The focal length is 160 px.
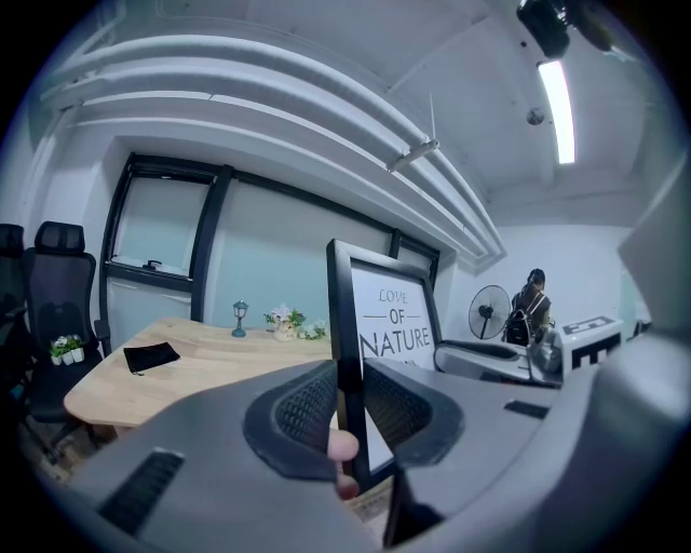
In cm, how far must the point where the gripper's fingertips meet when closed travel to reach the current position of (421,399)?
5.8

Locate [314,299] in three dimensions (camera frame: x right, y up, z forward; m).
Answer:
(-0.289, -0.198, 1.398)

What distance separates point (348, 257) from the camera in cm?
13.5

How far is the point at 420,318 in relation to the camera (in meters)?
0.158

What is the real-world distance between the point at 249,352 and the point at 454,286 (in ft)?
7.543

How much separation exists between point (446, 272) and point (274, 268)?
2.072 m

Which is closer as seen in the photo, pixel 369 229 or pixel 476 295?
pixel 369 229

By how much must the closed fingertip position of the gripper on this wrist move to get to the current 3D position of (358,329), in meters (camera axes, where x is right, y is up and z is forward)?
(0.001, 0.012, 0.013)

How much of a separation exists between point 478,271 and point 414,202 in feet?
6.274

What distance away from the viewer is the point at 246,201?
1064mm

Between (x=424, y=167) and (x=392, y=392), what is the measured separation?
4.430ft

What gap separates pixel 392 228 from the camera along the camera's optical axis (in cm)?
169.8

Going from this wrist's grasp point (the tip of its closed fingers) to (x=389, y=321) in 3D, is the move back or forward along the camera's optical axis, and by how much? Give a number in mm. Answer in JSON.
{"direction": "forward", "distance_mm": 28}

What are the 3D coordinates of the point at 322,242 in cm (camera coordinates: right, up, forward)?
(-22.3, 30.5, 139.3)

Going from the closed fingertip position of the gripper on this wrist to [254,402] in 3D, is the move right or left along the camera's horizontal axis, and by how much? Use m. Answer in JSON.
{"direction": "left", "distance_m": 0.047}

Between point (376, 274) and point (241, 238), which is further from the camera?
point (241, 238)

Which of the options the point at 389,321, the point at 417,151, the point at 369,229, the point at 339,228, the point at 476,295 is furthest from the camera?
the point at 476,295

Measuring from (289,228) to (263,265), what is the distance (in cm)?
36.1

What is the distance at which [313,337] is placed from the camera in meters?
0.899

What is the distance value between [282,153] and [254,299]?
106.2cm

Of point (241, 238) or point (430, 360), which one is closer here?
point (430, 360)

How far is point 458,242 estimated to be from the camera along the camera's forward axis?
194.2cm

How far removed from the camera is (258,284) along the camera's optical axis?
1.170 m

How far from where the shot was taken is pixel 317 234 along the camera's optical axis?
136.8 cm

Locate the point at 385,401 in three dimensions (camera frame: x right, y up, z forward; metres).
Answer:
(0.023, -0.074, 0.082)

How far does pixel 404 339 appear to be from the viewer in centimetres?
13.9

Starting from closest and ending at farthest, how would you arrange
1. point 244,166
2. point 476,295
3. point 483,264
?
1. point 244,166
2. point 476,295
3. point 483,264
